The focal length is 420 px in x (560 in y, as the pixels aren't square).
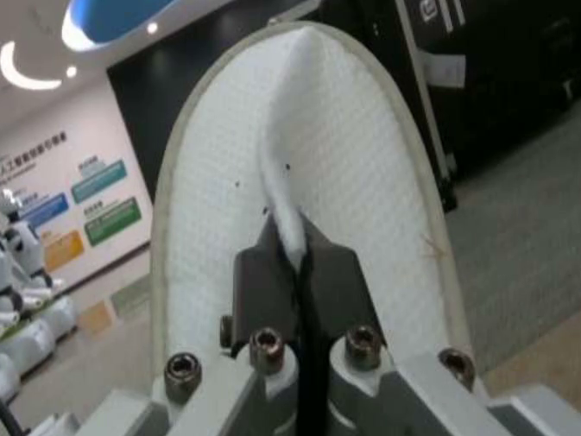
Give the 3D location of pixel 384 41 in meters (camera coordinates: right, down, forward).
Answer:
(0.328, -0.468, 1.523)

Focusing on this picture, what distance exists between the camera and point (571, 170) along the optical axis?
1.381 metres

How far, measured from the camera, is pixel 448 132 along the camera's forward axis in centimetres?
167.0

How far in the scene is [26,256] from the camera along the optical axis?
285.8cm

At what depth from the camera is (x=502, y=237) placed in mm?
1232

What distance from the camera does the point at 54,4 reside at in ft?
13.397

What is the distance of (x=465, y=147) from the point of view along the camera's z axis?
1724 millimetres

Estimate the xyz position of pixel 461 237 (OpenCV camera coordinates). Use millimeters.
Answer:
(537, 49, 1370)

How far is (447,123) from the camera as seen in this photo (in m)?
1.664

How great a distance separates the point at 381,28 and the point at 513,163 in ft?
2.259

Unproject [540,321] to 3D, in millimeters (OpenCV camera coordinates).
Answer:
(481, 152, 842)

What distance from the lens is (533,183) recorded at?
4.784ft

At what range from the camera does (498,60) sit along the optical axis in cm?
175.0

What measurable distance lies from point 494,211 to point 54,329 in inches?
108.75
